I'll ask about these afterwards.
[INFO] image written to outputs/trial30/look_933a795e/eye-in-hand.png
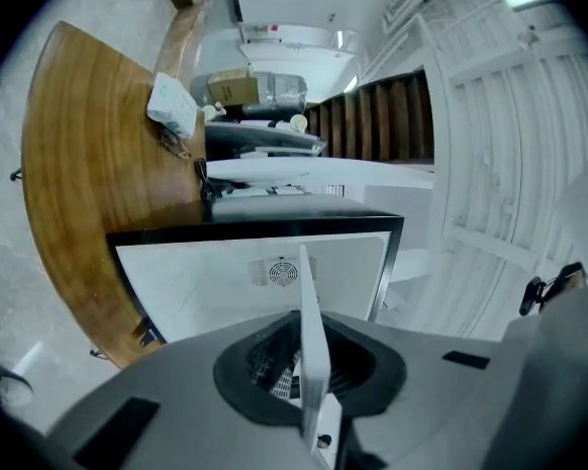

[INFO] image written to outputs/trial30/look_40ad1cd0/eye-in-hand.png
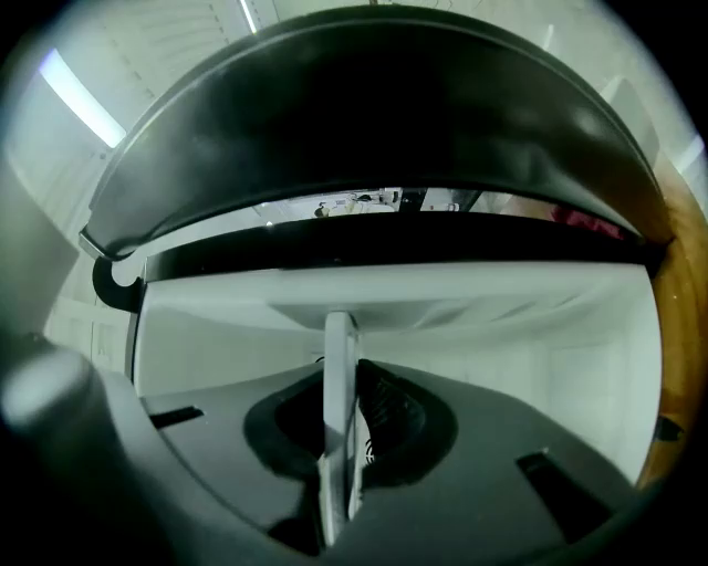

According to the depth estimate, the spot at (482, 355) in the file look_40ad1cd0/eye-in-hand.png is 0.22 m from the camera.
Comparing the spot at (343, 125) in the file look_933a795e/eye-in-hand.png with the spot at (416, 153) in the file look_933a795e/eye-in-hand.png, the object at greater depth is the spot at (343, 125) in the file look_933a795e/eye-in-hand.png.
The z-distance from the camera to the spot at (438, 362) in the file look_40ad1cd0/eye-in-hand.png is 0.23 m.
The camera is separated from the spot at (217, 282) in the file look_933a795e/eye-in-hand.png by 0.44 m.
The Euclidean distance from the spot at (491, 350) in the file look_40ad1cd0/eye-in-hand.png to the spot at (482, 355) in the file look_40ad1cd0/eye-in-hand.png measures 0.02 m.
